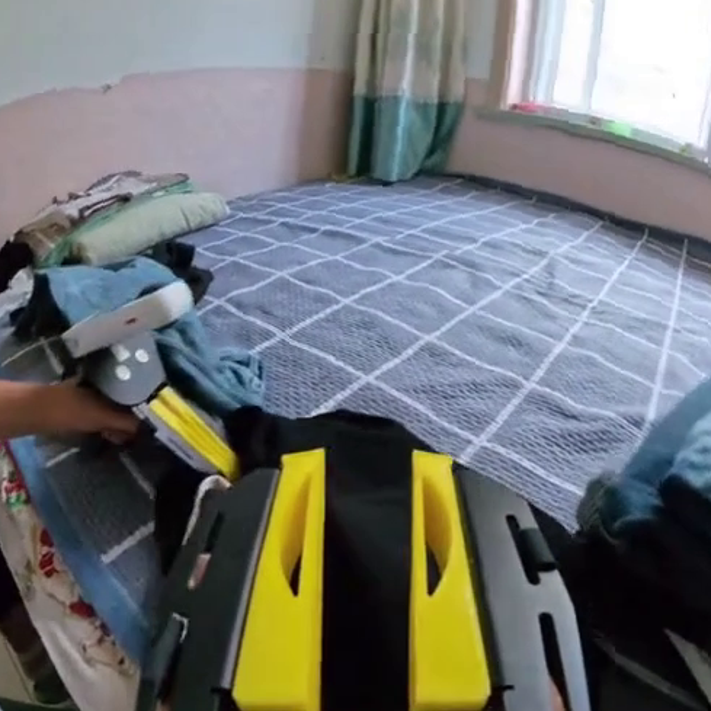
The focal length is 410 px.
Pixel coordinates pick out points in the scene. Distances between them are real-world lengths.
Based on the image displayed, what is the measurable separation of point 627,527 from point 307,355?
52.1 cm

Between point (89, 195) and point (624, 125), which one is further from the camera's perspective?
point (624, 125)

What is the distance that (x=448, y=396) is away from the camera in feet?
1.868

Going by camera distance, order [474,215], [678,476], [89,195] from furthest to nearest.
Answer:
1. [474,215]
2. [89,195]
3. [678,476]

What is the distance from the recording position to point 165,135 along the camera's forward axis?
142.6cm

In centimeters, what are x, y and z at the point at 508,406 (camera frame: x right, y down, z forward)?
(21.7, 6.7, 55.2)

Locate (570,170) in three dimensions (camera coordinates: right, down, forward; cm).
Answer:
(95.0, -90.0, 166.8)

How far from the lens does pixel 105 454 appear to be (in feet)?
1.503

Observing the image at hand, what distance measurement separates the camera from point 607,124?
1.548m

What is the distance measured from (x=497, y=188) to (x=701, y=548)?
2.035 meters

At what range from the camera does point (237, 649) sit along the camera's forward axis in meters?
0.056

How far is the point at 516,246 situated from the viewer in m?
1.170

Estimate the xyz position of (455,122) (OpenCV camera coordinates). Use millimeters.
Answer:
(475, -1204, 1916)

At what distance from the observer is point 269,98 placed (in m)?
1.701

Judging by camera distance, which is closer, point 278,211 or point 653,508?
point 653,508

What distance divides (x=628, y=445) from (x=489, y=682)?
55.8 centimetres

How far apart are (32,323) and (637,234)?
2096mm

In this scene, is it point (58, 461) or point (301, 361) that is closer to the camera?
point (58, 461)

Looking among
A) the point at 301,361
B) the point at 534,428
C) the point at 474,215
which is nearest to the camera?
the point at 534,428

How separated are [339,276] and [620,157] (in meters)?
1.490

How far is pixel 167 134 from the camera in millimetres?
1431

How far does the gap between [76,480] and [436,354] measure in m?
0.553

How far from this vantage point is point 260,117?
171.0 centimetres
